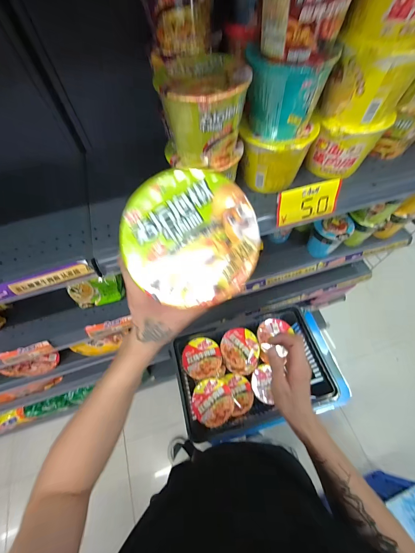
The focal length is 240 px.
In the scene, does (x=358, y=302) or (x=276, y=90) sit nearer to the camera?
(x=276, y=90)

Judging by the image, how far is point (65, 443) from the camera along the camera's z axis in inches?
12.31

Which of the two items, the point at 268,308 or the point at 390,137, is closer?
the point at 390,137

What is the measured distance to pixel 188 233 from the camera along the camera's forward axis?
9.42 inches

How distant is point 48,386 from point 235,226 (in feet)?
3.977

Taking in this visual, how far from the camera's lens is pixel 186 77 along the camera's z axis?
33.6 cm

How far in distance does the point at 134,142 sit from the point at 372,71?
48.4cm

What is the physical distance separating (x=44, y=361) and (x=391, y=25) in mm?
1137

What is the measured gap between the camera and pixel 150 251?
0.237 m

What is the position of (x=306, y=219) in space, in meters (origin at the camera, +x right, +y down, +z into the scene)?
(0.204, -0.118, 0.503)

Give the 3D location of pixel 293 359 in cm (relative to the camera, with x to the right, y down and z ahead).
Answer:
(13.8, 13.2, 38.8)

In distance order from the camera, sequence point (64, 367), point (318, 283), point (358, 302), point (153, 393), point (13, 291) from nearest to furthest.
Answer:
point (13, 291) → point (64, 367) → point (318, 283) → point (153, 393) → point (358, 302)

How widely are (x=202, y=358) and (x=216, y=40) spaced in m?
0.803

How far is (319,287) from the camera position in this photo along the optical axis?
1008 millimetres

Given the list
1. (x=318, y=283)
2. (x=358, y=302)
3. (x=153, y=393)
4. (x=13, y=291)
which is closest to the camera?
(x=13, y=291)

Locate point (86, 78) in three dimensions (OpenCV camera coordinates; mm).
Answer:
(-243, -398, 489)

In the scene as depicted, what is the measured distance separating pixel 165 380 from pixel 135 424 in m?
0.272

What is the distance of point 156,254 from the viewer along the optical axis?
23.7 cm

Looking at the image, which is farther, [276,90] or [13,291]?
[13,291]

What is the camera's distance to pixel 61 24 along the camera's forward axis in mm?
424

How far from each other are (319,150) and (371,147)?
0.305 feet

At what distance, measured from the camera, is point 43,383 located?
1040mm

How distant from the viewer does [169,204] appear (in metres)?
0.239
